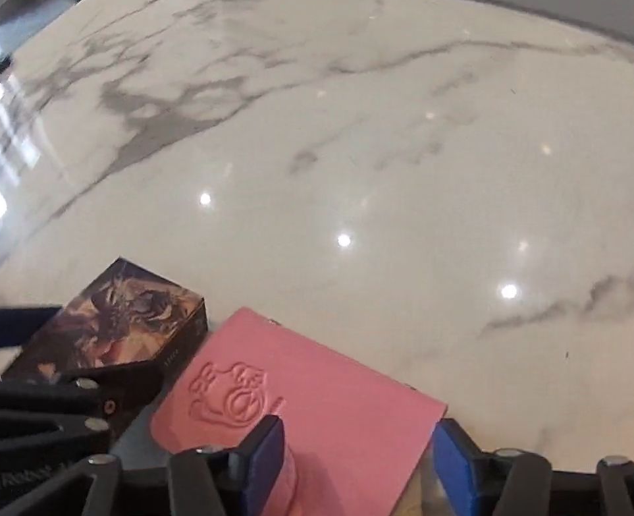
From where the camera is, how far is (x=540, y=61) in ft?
1.14

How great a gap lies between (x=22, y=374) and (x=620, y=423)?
0.26m

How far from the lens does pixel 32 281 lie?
0.28 meters

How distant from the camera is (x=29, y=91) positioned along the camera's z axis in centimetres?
44.5

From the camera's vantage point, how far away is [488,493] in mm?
84

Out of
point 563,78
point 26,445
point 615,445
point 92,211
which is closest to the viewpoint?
point 26,445

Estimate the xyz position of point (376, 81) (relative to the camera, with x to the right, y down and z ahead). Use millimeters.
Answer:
(41, -130, 344)

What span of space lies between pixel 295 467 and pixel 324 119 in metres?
0.23

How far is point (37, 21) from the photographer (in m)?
1.92

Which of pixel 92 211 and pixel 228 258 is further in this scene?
pixel 92 211

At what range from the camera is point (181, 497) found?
0.07 meters

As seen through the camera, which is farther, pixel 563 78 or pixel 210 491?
pixel 563 78

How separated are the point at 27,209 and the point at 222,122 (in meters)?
0.16

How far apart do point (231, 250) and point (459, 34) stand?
0.903 ft

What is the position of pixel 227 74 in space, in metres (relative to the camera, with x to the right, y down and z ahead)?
(-0.074, -0.150, 0.380)

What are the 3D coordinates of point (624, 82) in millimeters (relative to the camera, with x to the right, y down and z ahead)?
(242, -150, 325)

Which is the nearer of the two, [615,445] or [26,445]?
[26,445]

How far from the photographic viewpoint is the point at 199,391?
0.629 feet

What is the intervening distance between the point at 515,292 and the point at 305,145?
0.16m

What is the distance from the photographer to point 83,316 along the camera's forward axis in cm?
20.2

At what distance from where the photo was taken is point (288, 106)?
33.8 centimetres

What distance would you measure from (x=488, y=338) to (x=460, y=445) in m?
0.12

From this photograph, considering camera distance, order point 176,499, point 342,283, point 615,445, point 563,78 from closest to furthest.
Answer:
point 176,499
point 615,445
point 342,283
point 563,78
